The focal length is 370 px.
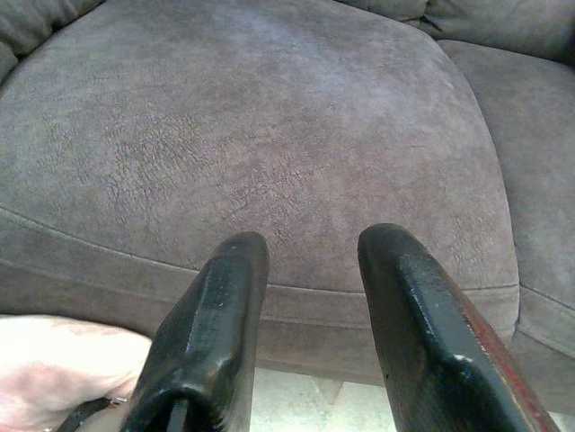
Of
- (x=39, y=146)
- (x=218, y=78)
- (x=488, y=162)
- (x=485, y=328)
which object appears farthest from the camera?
(x=488, y=162)

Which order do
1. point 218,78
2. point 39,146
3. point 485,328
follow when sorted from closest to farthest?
point 485,328, point 39,146, point 218,78

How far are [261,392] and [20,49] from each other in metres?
0.545

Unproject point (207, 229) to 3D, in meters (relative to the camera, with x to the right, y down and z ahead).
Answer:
(-0.060, 0.016, 0.274)

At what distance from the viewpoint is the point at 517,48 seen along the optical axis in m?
0.620

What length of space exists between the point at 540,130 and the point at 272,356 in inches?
15.96

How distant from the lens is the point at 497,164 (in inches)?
15.03

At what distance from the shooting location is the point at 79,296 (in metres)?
0.296

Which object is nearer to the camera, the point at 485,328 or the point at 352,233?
the point at 485,328

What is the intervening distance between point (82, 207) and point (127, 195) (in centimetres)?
3.2

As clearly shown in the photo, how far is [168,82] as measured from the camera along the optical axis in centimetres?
31.0

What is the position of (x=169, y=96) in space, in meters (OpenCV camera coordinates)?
(-0.098, -0.092, 0.302)

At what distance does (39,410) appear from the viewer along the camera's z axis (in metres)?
0.282

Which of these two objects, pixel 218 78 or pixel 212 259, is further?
pixel 218 78

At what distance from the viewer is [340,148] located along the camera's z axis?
31.3 centimetres

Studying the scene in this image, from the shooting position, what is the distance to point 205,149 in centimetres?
28.6

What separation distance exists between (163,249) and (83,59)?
0.183 metres

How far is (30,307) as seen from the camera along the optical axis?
1.016 feet

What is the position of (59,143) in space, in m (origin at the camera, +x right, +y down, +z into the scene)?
(-0.168, -0.047, 0.267)

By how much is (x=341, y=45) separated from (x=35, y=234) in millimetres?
356

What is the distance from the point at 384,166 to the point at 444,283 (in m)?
0.262

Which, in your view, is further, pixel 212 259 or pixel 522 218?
pixel 522 218

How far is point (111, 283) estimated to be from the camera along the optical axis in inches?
11.20
